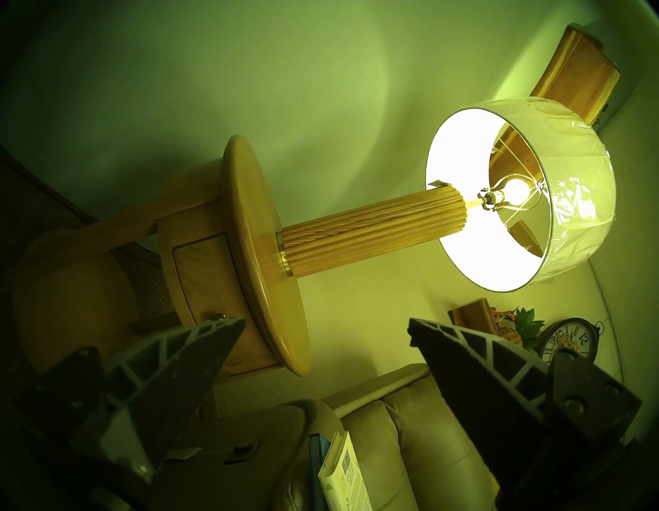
Input: Tell me the distance from the camera to the lit lamp located at column 371, row 231. Measure in inches. Leave out the unit.
Output: 21
Input: Measure how much further back the spot at column 119, row 346 is relative to the spot at column 568, row 194. Measure in inches. Leave out the unit.
Output: 9
Input: From the camera, how far is the spot at column 123, row 331, in inches? Leave out the unit.
Output: 25
Input: how far is it the spot at column 119, row 346 to the lit lamp located at column 371, row 231
Measure in inches. Leave out the unit.
Output: 29
Input: Figure out whether the spot at column 403, row 52 or the spot at column 256, row 380 is nearer the camera.
Output: spot at column 403, row 52
